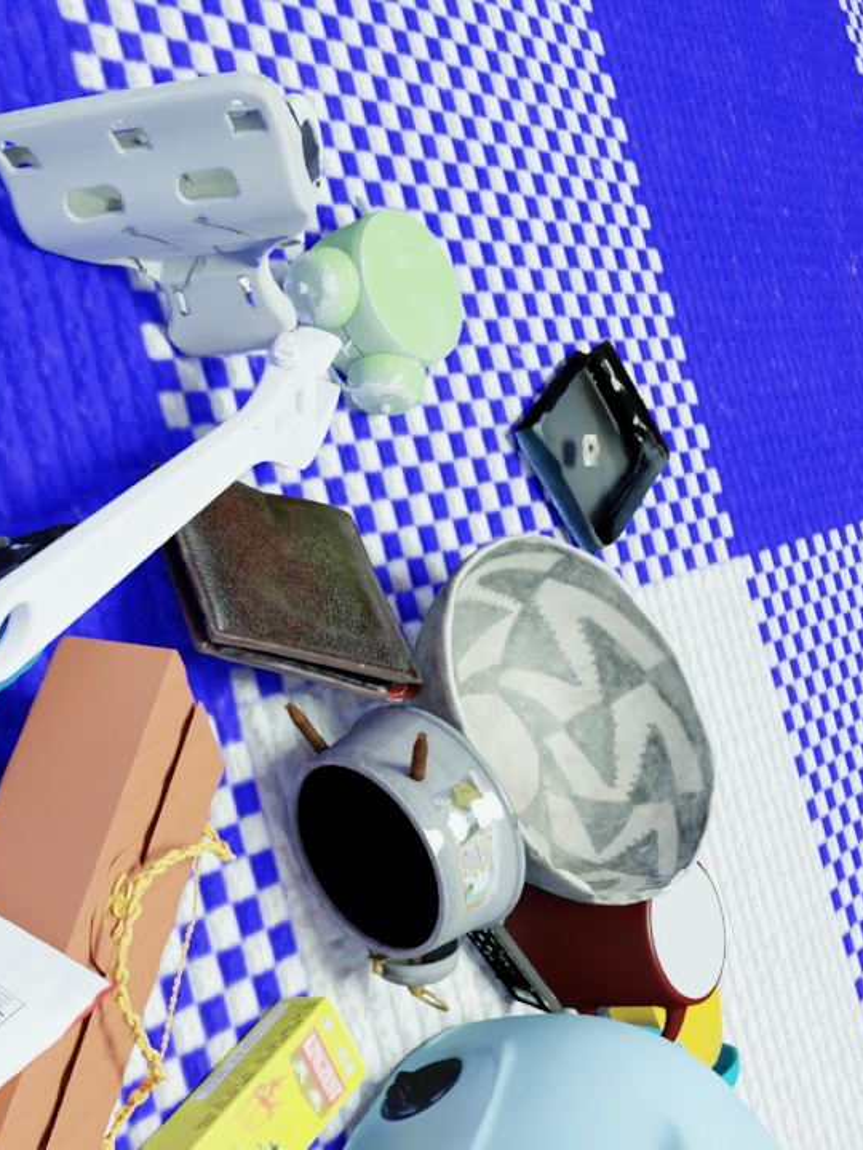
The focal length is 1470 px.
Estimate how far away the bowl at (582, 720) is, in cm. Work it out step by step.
Opposite edges: (467, 557), (671, 884)
Actual size: about 18.3 cm
Size in the image = sqrt((671 - 467)^2 + (884 - 557)^2) = 385 px
Distance from the camera = focal length * actual size / size in the image = 1470 * 18.3 / 385 = 69.9 cm
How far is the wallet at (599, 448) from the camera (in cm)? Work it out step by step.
Opposite edges: (551, 378), (631, 518)
Actual size: about 9.5 cm
Size in the image = sqrt((631 - 551)^2 + (518 - 378)^2) = 161 px
Distance from the camera = focal length * actual size / size in the image = 1470 * 9.5 / 161 = 86.7 cm
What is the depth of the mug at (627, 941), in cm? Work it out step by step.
Opposite edges: (500, 927), (726, 927)
Actual size: about 11.2 cm
Size in the image = 726 - 500 = 226 px
Distance from the camera = focal length * actual size / size in the image = 1470 * 11.2 / 226 = 72.8 cm
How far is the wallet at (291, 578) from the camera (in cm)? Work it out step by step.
Opposite edges: (163, 546), (418, 690)
Actual size: about 12.5 cm
Size in the image = sqrt((418 - 163)^2 + (690 - 546)^2) = 293 px
Distance from the camera = focal length * actual size / size in the image = 1470 * 12.5 / 293 = 62.7 cm
